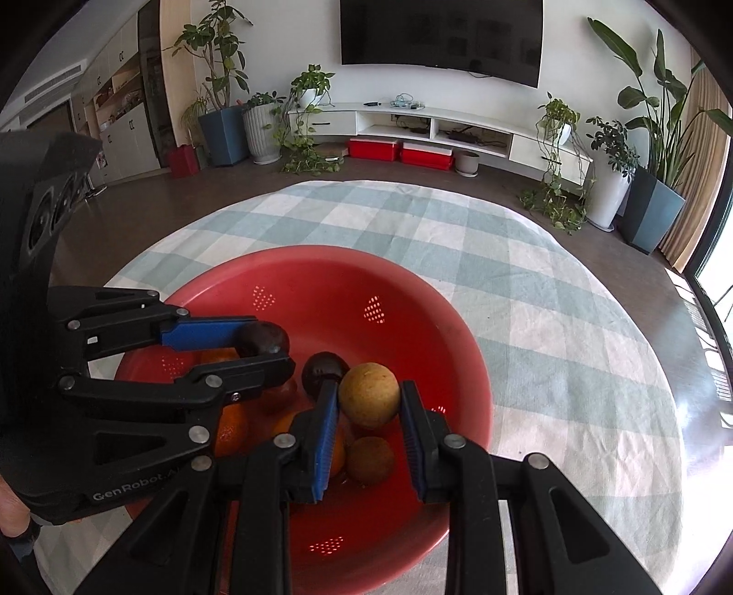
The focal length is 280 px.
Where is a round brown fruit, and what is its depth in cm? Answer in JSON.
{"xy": [370, 389], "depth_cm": 10.9}
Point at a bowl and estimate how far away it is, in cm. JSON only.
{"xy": [355, 304], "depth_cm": 18.3}
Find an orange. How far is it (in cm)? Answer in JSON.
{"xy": [232, 422], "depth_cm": 13.0}
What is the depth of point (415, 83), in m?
1.420
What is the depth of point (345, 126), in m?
1.553
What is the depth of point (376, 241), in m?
0.284
